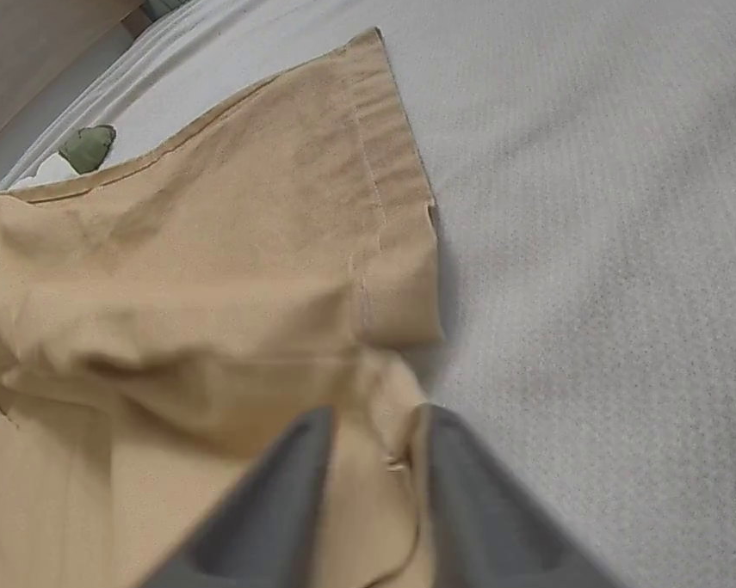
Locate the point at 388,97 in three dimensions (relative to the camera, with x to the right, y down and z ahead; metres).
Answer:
(0.010, -0.093, 0.199)

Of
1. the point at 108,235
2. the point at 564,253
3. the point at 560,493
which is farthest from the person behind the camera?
the point at 108,235

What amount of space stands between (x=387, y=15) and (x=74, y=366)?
279 mm

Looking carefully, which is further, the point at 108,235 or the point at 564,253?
the point at 108,235

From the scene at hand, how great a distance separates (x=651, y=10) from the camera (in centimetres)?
14.2

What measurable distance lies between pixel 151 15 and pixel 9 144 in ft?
2.128

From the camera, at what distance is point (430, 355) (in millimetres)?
123

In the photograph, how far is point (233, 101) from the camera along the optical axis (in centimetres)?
30.4

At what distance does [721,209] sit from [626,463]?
6.7 centimetres

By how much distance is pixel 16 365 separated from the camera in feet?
0.602

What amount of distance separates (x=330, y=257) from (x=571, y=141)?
0.092 metres

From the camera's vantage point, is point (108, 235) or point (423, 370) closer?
point (423, 370)

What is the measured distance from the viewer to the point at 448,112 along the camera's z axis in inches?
6.89

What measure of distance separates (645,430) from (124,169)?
0.391 m

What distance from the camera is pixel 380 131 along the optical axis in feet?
0.604

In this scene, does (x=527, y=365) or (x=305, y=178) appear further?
(x=305, y=178)

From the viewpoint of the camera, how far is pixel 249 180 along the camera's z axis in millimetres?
223

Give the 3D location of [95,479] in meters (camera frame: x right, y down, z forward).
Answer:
(-0.111, 0.082, 0.170)

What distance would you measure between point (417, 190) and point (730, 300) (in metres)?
0.102

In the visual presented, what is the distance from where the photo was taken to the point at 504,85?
0.544ft

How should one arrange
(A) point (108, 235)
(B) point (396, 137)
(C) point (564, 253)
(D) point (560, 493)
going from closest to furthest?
(D) point (560, 493)
(C) point (564, 253)
(B) point (396, 137)
(A) point (108, 235)

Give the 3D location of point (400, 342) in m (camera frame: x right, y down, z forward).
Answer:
(0.008, 0.012, 0.108)

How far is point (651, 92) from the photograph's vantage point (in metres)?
0.124
